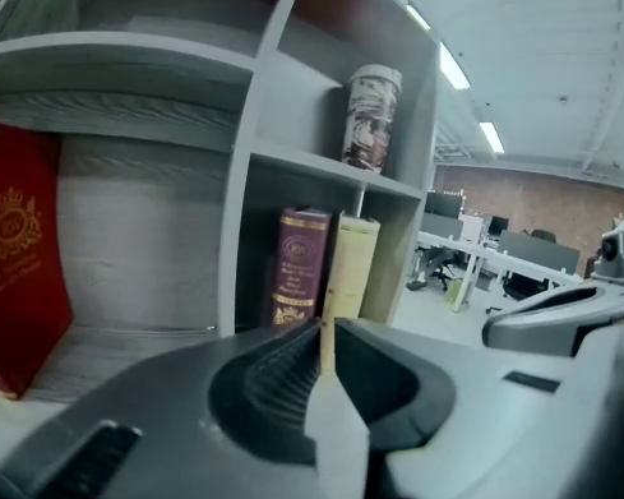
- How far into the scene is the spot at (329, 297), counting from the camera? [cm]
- 22.8 centimetres.
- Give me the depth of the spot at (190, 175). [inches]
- 8.8 inches.
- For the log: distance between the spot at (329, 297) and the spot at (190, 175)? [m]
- 0.237 metres.
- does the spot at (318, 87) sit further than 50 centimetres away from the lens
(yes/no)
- No.
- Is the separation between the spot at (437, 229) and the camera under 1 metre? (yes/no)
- No.
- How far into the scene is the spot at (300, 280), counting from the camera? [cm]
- 18.6 centimetres.
